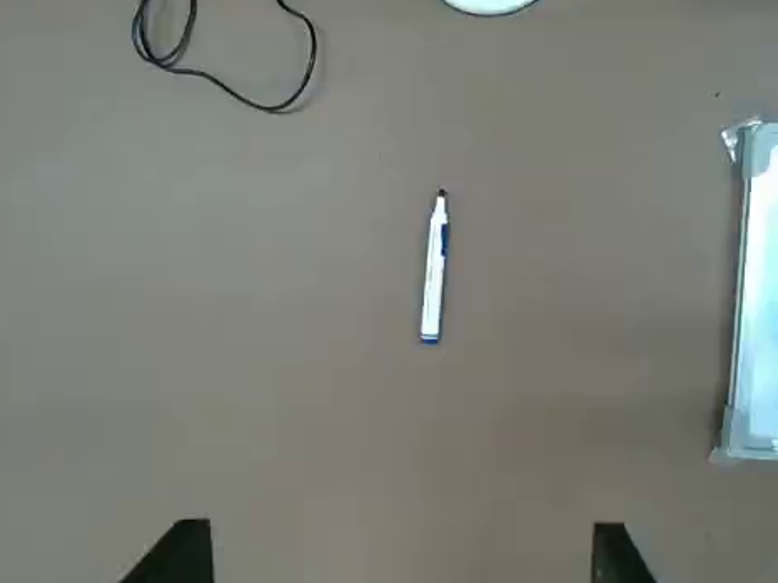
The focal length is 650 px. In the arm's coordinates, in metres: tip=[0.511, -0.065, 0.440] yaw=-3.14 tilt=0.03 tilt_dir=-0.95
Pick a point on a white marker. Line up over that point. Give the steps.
White marker: pixel (439, 221)
Spot straight below the gripper: (448, 329)
Gap right in the image ≈ -0.008 m
Gap up in the image ≈ 0.097 m
Image right, in the arm's axes = (cos(yaw), sin(yaw)) = (cos(-3.14), sin(-3.14)) = (-1.000, -0.002)
Image up, in the arm's axes = (-sin(yaw), cos(yaw)) = (0.002, -1.000)
Move = gap right * image right + gap up * image up = -0.008 * (-1.000, -0.002) + 0.097 * (0.002, -1.000) = (0.008, -0.097) m
New position = tip + move = (0.511, -0.065) + (0.008, -0.097) = (0.519, -0.162) m
Distance to move = sqrt(0.008^2 + (-0.097)^2) = 0.097 m
Lined up before the move (within 0.02 m)? 0.097 >= 0.02, so no
